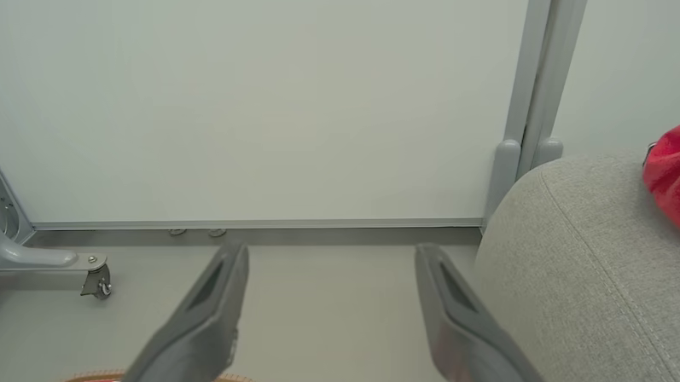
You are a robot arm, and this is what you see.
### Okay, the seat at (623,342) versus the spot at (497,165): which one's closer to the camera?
the seat at (623,342)

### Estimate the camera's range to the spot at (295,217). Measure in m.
0.820 m

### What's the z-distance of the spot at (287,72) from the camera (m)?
0.678 m

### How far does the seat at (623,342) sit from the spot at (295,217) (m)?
0.613 m

